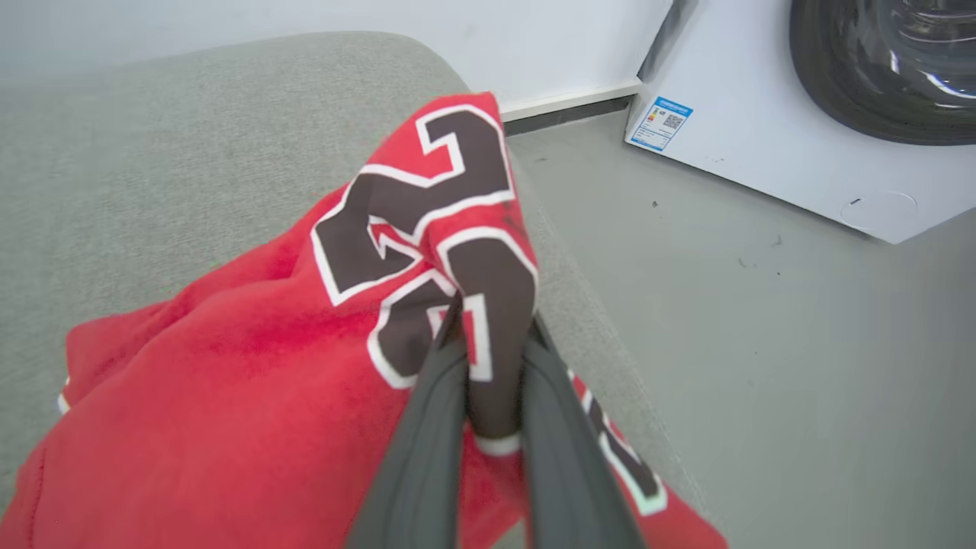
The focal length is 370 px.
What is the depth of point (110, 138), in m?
0.222
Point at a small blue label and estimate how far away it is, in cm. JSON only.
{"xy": [666, 115], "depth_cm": 71.2}
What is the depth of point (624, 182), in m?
0.751
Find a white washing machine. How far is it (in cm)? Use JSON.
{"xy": [808, 97], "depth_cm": 59.5}
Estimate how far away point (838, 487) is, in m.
0.522
